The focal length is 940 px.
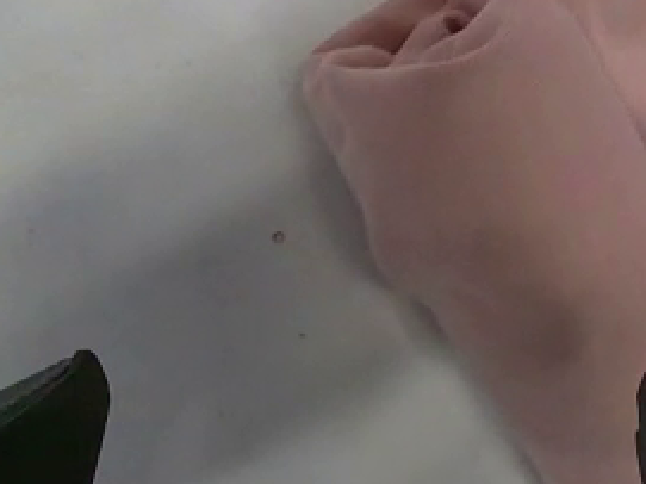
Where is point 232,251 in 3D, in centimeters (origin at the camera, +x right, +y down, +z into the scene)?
(-2.0, 0.2, 21.0)

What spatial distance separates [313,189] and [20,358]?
7.3cm

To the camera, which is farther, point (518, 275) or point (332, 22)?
point (332, 22)

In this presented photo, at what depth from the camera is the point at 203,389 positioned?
20.7 centimetres

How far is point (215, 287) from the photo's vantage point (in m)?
0.208

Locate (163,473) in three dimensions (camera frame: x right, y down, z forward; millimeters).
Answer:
(-34, 50, 203)

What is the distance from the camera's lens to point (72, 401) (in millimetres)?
138

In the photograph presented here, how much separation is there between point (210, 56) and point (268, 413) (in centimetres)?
8.0

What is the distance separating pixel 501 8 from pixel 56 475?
0.385ft

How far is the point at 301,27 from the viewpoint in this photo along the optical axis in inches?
8.50

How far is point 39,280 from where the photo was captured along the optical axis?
7.66 inches

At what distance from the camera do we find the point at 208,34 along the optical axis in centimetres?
20.8

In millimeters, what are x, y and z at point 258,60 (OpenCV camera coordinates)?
(-14, -40, 212)

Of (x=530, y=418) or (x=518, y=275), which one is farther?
(x=530, y=418)

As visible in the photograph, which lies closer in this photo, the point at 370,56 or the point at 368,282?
the point at 370,56

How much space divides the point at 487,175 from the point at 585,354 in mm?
47

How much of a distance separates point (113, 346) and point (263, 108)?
0.062 meters

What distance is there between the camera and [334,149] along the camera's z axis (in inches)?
7.76

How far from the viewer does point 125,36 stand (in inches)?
7.93

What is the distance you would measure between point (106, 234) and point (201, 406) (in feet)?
0.139

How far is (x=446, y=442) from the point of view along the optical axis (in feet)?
0.750
